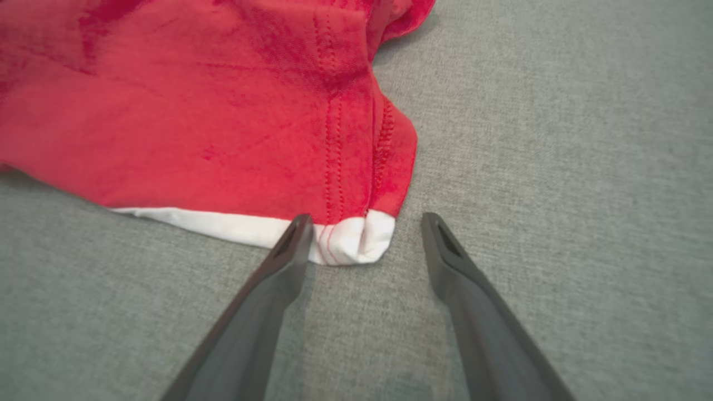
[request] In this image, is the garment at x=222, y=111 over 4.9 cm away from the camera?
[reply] yes
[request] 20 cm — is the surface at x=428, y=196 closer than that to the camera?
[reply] yes
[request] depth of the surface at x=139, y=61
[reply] about 12.7 cm
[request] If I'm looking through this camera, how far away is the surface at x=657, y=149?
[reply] about 10.6 cm
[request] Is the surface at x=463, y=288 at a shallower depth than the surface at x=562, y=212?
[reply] yes
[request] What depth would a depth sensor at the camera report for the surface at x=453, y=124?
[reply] about 12.0 cm
